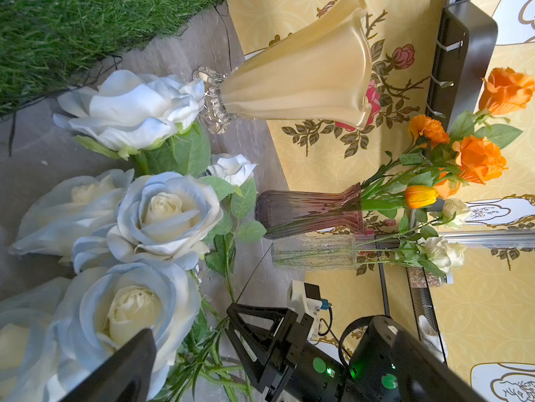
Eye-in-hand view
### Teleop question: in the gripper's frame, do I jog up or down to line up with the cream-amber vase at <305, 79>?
up

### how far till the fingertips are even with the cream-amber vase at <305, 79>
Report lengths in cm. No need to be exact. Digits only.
26

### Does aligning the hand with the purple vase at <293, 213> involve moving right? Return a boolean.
True

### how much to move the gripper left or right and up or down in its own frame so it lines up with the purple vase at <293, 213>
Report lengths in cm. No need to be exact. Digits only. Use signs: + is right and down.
(5, 15)

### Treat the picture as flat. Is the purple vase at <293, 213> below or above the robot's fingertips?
Above

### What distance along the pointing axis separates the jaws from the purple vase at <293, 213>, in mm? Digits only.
379

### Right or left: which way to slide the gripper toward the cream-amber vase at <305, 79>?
right

